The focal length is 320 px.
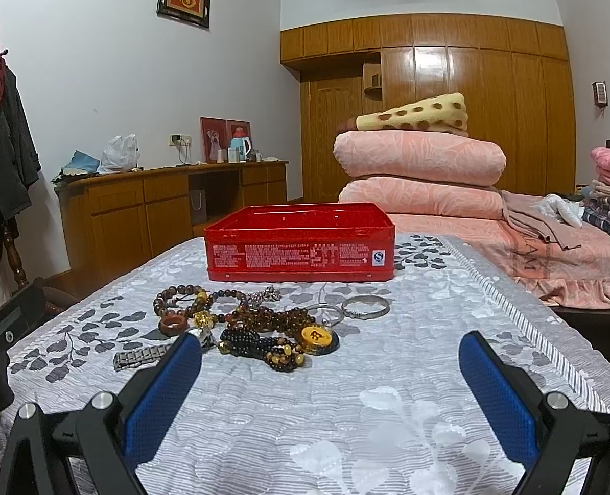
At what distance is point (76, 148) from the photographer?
5.067ft

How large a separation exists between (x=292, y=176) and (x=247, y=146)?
1.588 m

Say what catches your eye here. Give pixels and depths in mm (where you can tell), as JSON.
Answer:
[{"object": "quilt", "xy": [329, 450], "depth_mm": 140}, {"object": "yellow round pendant", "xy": [315, 335], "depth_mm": 254}, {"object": "red tin box", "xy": [299, 246], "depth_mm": 380}, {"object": "silver bangle", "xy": [364, 307]}]

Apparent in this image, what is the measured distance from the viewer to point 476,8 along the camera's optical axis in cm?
241.8

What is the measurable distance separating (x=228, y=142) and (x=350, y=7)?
2330 millimetres

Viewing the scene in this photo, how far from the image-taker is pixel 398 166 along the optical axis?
3.491 feet

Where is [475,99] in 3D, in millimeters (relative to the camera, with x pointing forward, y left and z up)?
(2770, -1825, 1631)

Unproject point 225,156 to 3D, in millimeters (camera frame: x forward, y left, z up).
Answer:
(2481, 668, 753)

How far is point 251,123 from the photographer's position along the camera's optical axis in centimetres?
323.4

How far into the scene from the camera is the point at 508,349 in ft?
0.670

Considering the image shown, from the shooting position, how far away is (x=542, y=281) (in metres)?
0.733

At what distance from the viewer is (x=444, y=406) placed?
0.534 feet

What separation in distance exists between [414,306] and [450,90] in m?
3.444

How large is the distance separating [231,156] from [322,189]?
78.67 inches

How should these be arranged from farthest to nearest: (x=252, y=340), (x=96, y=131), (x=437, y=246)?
(x=96, y=131), (x=437, y=246), (x=252, y=340)

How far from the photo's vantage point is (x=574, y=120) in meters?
2.285

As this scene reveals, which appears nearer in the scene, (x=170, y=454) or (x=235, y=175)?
(x=170, y=454)

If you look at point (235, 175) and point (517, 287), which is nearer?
point (517, 287)
